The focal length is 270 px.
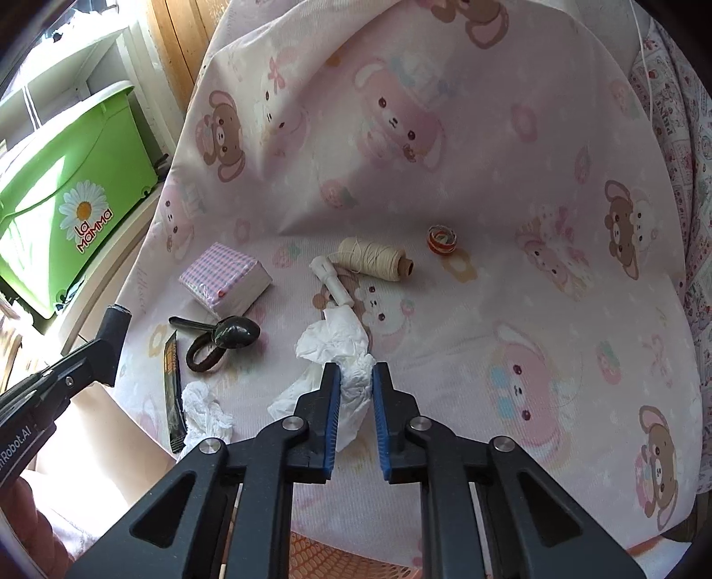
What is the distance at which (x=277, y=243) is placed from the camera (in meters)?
0.248

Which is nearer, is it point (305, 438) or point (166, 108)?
point (305, 438)

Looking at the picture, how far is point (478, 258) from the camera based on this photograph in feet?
0.631

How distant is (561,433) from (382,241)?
190 mm

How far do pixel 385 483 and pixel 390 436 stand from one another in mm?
65

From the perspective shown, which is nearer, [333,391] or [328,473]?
[328,473]

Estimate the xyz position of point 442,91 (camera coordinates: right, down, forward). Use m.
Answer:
(0.052, -0.126, 0.123)

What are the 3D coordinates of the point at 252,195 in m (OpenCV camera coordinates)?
(-0.102, -0.104, 0.245)

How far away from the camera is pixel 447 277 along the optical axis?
18.7cm

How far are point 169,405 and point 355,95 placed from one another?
25.2 cm

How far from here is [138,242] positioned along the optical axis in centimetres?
39.0

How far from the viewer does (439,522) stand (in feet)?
0.139

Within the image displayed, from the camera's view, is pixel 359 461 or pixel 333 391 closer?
pixel 333 391

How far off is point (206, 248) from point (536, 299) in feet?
0.978

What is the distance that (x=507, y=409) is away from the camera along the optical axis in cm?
12.4

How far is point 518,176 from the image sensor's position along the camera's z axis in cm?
15.4

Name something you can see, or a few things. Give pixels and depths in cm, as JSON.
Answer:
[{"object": "pink bear-print sheet", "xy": [489, 133], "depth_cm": 13.8}, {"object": "white plastic plug", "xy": [331, 280], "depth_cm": 19.4}, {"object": "small red-striped roll", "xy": [442, 239], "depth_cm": 19.7}, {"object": "crumpled white tissue", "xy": [342, 356], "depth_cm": 13.4}, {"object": "dark snack wrapper", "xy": [172, 391], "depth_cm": 15.9}]

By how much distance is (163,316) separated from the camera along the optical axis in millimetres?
221
